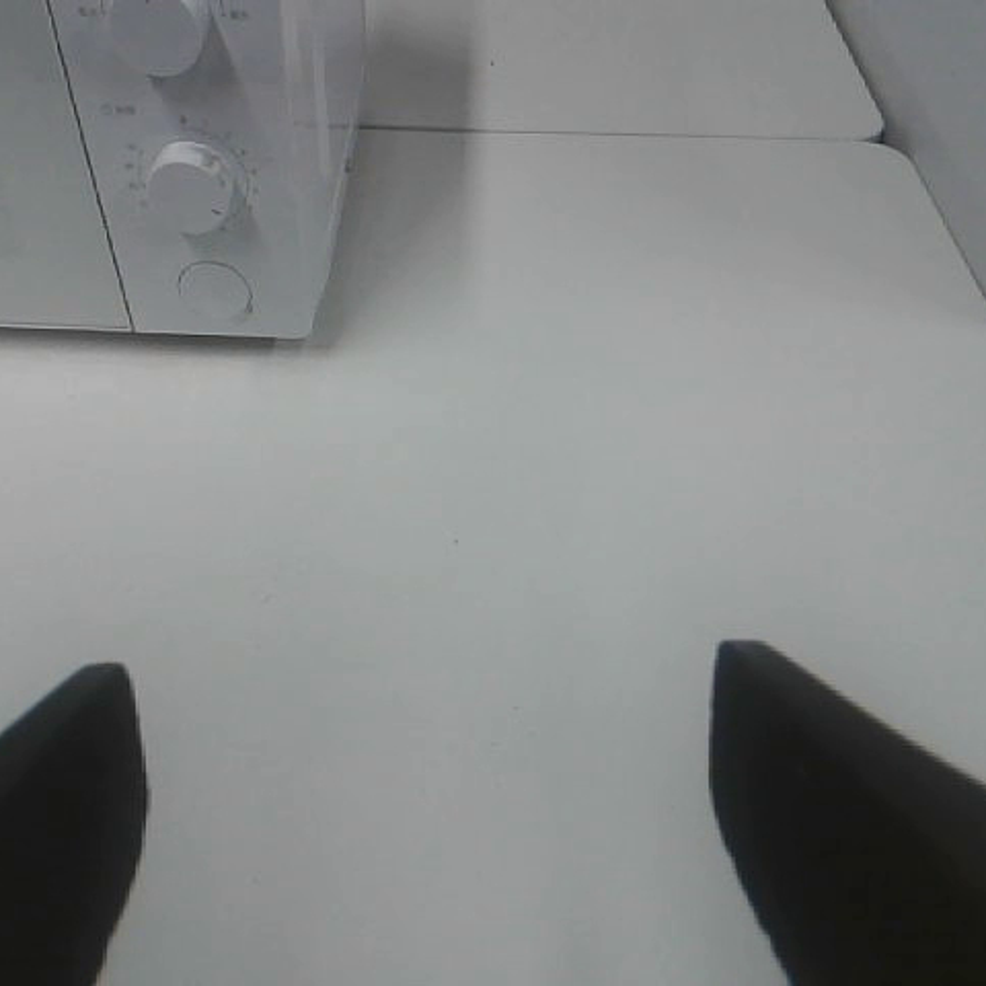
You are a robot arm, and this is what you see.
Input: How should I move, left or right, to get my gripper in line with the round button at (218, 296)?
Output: left
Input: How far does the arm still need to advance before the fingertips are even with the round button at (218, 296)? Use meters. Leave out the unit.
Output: 0.401
